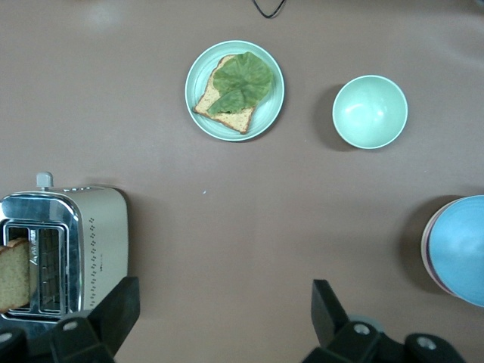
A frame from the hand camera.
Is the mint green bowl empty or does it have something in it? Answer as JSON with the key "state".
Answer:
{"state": "empty"}
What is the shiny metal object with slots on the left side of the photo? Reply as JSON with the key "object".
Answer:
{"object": "toaster"}
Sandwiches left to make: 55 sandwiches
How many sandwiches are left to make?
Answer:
55 sandwiches
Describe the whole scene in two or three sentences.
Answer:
A plain grey-brown surface is seen from above, with a silver toaster on the left that has a slice of bread by its slots. A slice of bread topped with a green leaf sits on a pale green plate near the top, with a mint green bowl to its right and a blue plate or dish at the right edge. Two black gripper fingers reach in from the bottom.
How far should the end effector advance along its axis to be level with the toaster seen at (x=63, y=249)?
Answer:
~298 mm
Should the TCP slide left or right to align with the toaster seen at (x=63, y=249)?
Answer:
left
